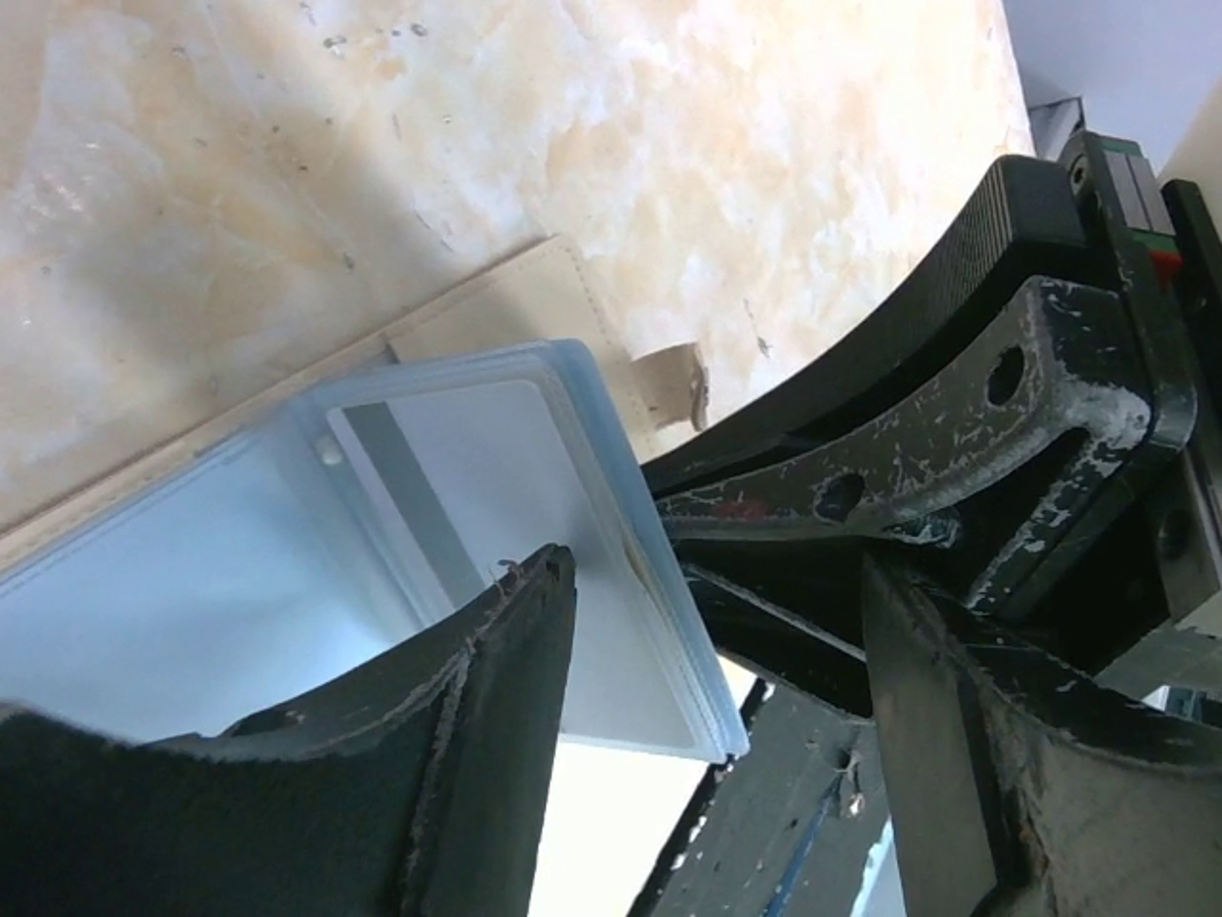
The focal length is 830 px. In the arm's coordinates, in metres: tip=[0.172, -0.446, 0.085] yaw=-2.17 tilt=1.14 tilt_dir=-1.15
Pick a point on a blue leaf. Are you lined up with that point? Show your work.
Blue leaf: pixel (466, 535)
Where the gripper would land if it went straight down: (716, 565)
Offset right in the image ≈ -0.024 m
Offset up in the image ≈ 0.004 m
Image right, in the arm's axes = (cos(yaw), sin(yaw)) = (cos(-2.17), sin(-2.17)) = (-0.564, -0.826)
Image up, in the arm's axes = (-sin(yaw), cos(yaw)) = (0.826, -0.564)
Move = offset right · image right + offset up · image up = -0.024 · (-0.564, -0.826) + 0.004 · (0.826, -0.564) = (0.017, 0.018) m
Target = tip + move = (0.172, -0.446) + (0.017, 0.018) = (0.189, -0.428) m
Length of the move = √(0.017² + 0.018²) = 0.025 m
Lined up (within 0.02 m)? 0.025 ≥ 0.02, so no
